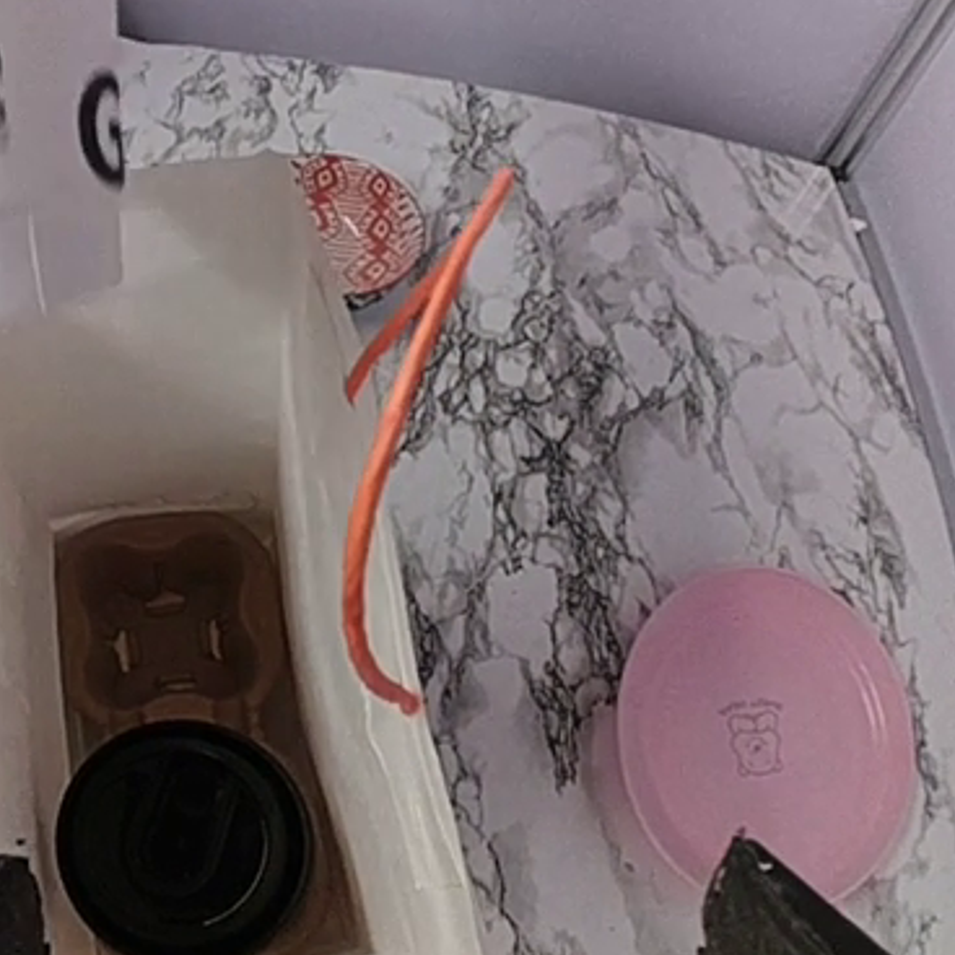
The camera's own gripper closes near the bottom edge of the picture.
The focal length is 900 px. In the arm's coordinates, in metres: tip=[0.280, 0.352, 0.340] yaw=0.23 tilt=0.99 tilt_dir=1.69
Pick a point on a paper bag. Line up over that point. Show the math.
Paper bag: at (185, 387)
Going straight down, the gripper lands at: (251, 929)
Offset right in the picture ≈ -0.038 m
Offset up in the picture ≈ 0.181 m
Picture right, in the arm's axes = (cos(yaw), sin(yaw)) = (cos(0.23), sin(0.23)) = (0.974, 0.228)
Picture up, in the arm's axes = (-sin(yaw), cos(yaw)) = (-0.228, 0.974)
Move = offset right × picture right + offset up × picture up = -0.038 × (0.974, 0.228) + 0.181 × (-0.228, 0.974) = (-0.078, 0.168) m
Target = tip + move = (0.280, 0.352) + (-0.078, 0.168) = (0.202, 0.520) m
Length of the move = √((-0.078)² + 0.168²) = 0.185 m
Lined up before the move (within 0.02 m)? 0.185 ≥ 0.02, so no
